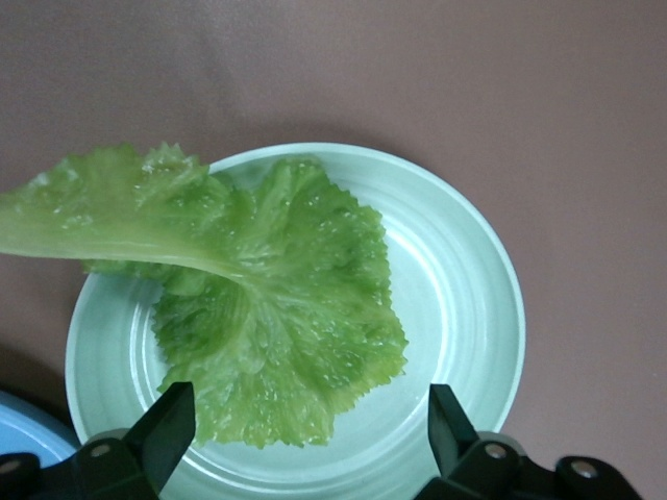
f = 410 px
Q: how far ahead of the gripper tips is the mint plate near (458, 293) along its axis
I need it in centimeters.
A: 3.6
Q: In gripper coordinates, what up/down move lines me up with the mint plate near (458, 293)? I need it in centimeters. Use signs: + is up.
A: 4.0
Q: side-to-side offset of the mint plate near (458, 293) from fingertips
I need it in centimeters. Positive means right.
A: 6.9
